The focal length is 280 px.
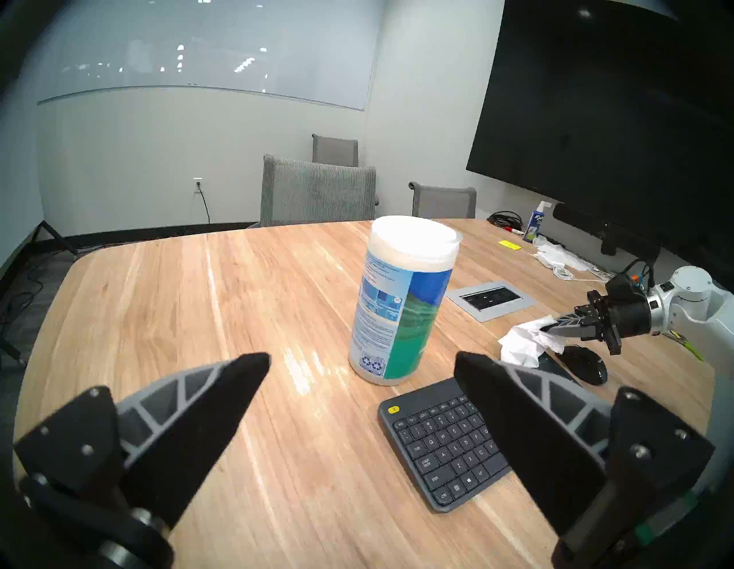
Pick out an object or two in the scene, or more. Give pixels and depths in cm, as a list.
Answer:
- keyboard (445,442): 30.3 cm

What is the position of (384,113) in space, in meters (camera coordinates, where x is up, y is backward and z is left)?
(1.446, -2.266, -0.168)

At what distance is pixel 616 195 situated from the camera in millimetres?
924

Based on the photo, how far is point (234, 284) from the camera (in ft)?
1.760

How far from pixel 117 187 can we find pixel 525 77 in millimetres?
2757

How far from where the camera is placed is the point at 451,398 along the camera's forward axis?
0.359 m

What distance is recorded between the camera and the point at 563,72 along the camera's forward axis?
0.979m

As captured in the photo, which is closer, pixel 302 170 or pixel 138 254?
pixel 138 254

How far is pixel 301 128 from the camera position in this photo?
7.567 ft

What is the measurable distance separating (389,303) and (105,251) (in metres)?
0.695

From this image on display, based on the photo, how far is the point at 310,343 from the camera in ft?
1.419

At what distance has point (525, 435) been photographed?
71 millimetres

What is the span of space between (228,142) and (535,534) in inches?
104.59

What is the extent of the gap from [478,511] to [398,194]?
224.0cm

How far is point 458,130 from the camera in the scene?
1.675 metres

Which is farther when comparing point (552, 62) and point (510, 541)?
point (552, 62)

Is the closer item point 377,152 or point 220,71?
point 220,71

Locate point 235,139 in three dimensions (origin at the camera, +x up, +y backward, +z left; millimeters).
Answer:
(1158, -2111, 1044)
